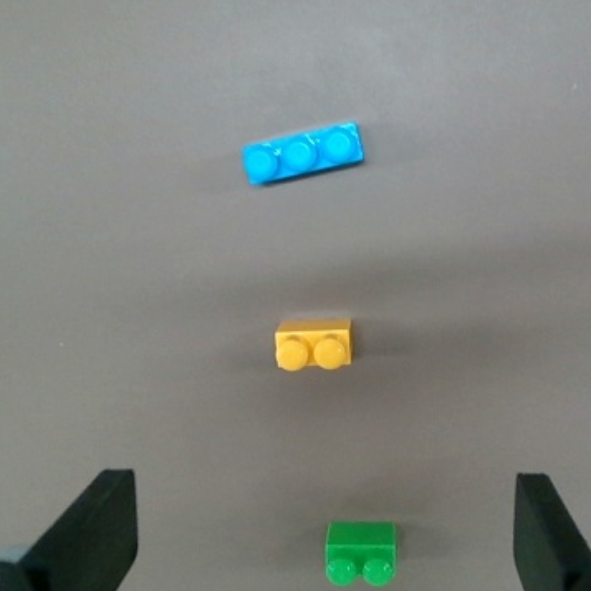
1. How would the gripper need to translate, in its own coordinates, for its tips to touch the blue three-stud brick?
Left: 4.3cm, up: 10.3cm and forward: 35.3cm
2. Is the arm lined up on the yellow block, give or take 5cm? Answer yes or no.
No
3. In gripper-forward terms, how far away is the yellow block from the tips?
37.5cm
